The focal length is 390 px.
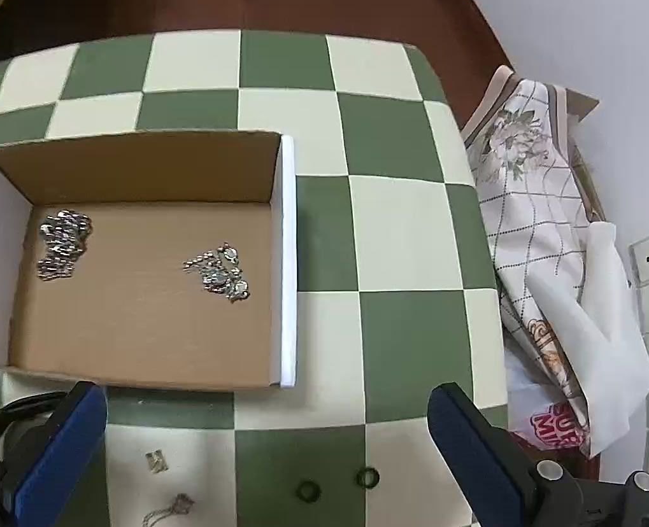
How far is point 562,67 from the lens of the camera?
0.738 metres

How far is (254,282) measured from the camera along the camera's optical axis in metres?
0.229

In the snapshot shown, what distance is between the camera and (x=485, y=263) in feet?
0.875

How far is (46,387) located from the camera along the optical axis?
0.602 ft

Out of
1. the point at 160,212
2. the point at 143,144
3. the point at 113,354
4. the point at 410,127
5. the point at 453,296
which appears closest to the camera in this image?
the point at 143,144

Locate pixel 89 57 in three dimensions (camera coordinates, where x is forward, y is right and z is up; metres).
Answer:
(0.264, -0.198, 0.185)

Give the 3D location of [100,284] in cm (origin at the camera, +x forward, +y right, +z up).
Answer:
(21.0, -13.4, -1.2)

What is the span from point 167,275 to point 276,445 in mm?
118

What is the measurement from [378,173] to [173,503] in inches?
9.84

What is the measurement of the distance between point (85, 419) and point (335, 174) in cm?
22.1

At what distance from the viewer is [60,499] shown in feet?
0.203

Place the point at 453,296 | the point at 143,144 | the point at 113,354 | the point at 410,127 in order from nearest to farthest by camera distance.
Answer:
1. the point at 143,144
2. the point at 113,354
3. the point at 453,296
4. the point at 410,127

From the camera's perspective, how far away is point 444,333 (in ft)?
0.799

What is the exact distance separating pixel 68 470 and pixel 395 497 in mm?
195

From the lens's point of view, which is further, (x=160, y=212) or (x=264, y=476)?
(x=160, y=212)

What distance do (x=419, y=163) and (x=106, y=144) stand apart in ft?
0.697

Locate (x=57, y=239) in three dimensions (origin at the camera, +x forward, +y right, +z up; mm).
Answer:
(208, -168, 17)

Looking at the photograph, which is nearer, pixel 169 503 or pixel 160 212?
pixel 169 503

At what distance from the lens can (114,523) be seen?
0.167m

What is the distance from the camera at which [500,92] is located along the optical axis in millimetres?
569

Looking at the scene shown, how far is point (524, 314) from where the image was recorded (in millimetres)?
542

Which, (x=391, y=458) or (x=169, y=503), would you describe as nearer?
(x=169, y=503)

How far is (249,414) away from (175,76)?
0.833ft
